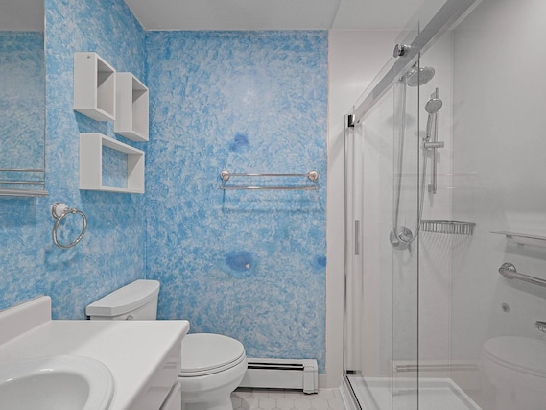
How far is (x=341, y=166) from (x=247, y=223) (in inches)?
27.5

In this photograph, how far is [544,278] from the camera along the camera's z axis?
0.72 m

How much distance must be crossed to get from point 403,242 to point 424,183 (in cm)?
27

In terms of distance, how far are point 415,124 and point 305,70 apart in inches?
46.8

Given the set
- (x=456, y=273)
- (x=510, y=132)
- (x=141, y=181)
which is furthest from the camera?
(x=141, y=181)

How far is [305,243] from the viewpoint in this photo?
2.17m

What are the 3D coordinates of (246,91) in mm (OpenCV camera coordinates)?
(-172, -724, 2173)

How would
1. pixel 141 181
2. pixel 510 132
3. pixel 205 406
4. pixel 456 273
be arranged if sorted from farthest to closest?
pixel 141 181 → pixel 205 406 → pixel 456 273 → pixel 510 132

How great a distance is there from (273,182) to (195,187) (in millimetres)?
501

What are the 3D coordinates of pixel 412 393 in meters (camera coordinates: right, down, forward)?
(0.48, 0.65, 1.18)

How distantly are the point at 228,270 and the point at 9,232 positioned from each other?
1273 mm

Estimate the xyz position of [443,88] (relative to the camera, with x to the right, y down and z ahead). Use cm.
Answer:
(52, -35, 104)

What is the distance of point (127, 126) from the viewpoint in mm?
1756

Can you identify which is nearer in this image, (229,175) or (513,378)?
(513,378)

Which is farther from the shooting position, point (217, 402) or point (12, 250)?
point (217, 402)

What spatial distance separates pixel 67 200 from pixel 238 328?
1.29 metres

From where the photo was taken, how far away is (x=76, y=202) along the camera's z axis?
1.44 meters

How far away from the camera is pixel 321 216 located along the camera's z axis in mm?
2170

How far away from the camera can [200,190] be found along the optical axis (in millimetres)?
2182

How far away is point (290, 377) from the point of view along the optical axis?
2.07m

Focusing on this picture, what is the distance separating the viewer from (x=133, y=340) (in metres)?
1.00

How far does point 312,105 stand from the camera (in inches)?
85.2

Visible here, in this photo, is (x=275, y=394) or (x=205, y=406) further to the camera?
(x=275, y=394)
